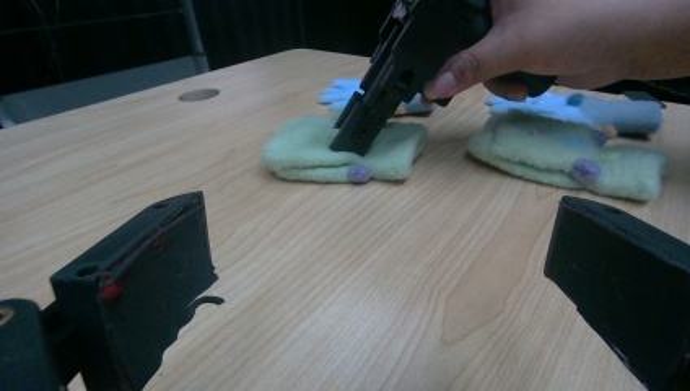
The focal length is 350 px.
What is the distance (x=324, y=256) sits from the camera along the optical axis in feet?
0.617

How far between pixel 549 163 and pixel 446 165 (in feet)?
0.218

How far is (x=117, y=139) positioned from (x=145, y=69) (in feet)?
4.646

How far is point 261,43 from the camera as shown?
163.0cm

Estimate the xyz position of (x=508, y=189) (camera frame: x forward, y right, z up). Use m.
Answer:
(0.232, 0.108, 0.004)

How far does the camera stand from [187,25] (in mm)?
1611

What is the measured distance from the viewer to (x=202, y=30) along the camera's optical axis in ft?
5.472

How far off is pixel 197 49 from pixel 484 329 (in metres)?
1.815

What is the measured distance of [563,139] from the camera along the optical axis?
0.242 m

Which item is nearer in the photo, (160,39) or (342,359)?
(342,359)

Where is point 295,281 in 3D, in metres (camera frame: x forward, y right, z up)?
(0.174, -0.025, -0.042)

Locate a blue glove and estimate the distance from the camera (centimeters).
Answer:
[545, 105], 32.5 centimeters

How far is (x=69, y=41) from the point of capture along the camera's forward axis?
1.395 meters

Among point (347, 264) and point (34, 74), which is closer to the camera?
point (347, 264)

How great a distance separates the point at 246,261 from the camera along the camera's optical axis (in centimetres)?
18.7

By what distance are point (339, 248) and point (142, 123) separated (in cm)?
29.0

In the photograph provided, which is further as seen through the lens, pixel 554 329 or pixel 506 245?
pixel 506 245

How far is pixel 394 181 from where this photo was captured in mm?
247
